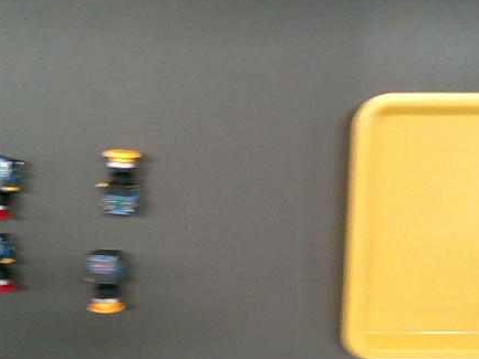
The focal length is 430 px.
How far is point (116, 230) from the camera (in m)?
0.559
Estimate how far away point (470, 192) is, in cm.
52.9
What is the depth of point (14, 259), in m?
0.570
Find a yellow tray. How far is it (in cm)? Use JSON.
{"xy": [465, 181], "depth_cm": 52.6}
